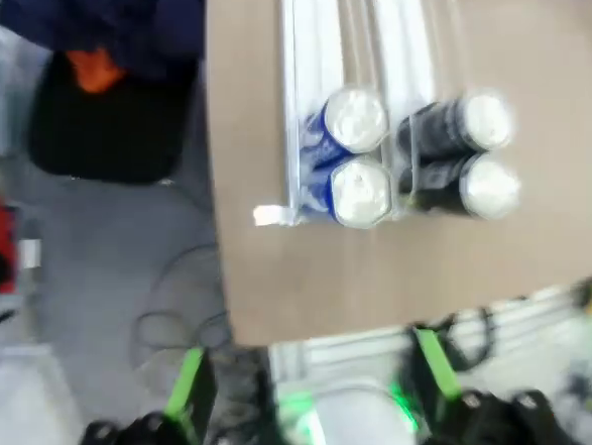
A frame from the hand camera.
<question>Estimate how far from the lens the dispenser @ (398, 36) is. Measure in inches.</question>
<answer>15.8 inches.</answer>
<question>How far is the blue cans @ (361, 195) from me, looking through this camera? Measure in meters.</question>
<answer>Estimated at 0.254 meters.</answer>
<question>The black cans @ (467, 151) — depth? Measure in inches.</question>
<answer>Roughly 11.2 inches from the viewpoint.</answer>
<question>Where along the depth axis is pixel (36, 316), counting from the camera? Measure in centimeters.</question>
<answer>Pixel (36, 316) sits about 118.3 centimeters away.</answer>
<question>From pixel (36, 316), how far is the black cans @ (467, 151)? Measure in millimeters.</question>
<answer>I get 1557 millimeters.</answer>
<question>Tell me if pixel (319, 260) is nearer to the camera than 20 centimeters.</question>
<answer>no</answer>
